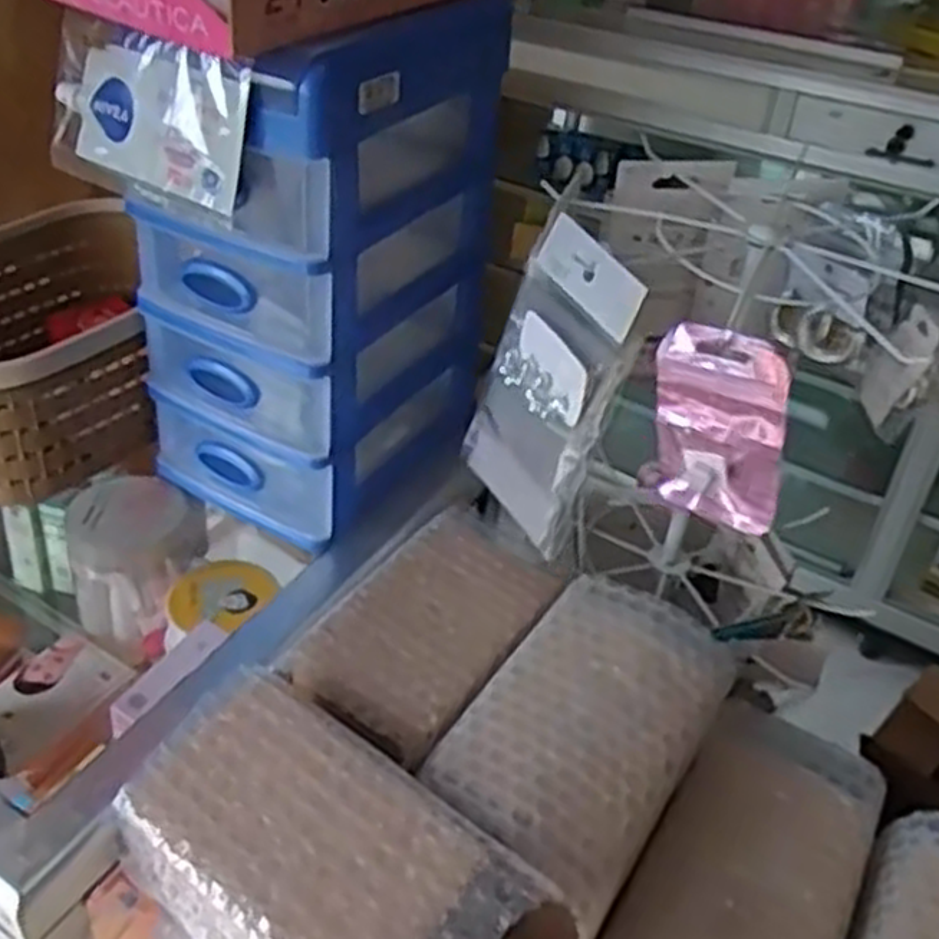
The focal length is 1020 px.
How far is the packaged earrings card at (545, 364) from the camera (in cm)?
51.2
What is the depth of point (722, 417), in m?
0.46
